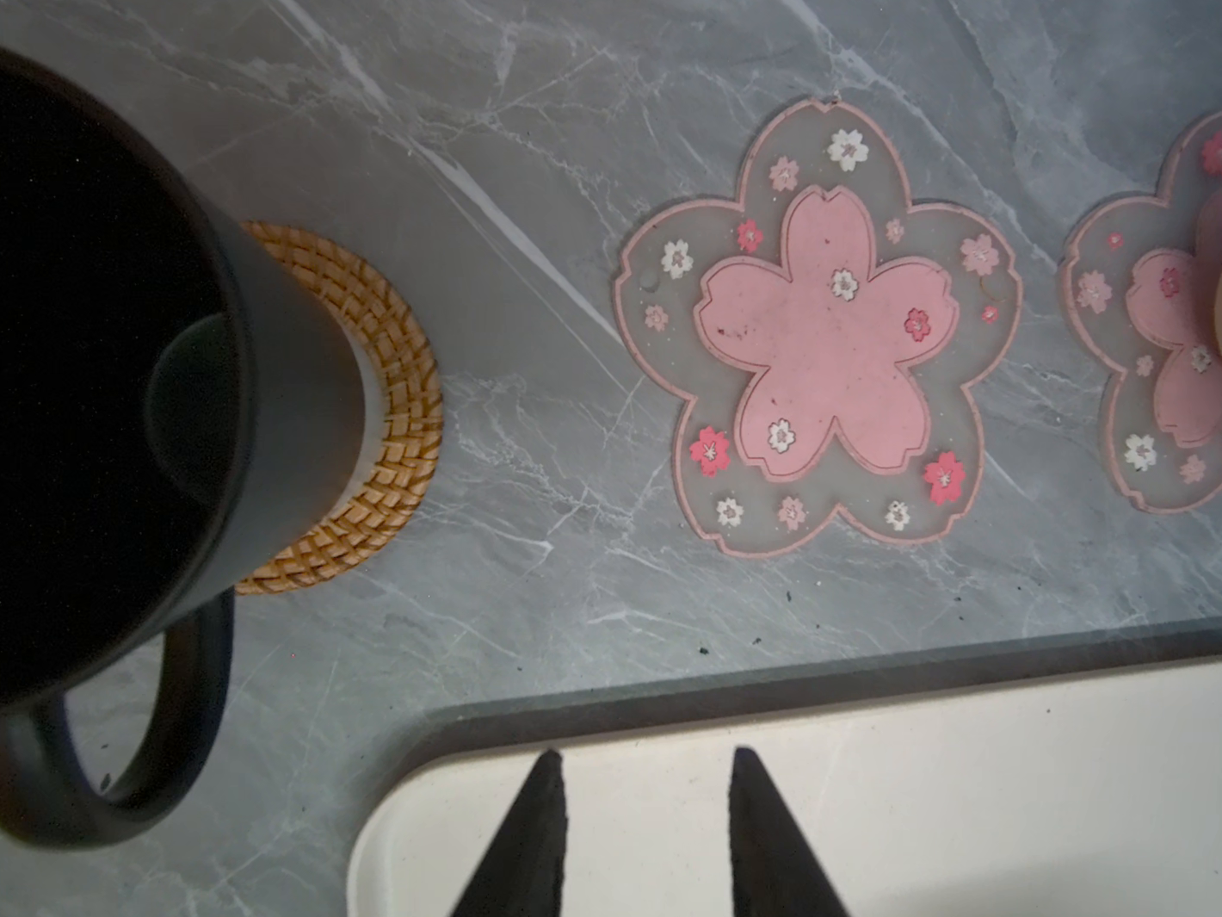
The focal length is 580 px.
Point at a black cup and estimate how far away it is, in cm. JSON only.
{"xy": [109, 393], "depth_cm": 15.9}
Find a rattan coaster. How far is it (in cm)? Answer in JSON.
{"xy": [367, 306], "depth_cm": 18.4}
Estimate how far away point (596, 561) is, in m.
0.201
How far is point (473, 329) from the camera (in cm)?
19.4
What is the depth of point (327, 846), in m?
0.190
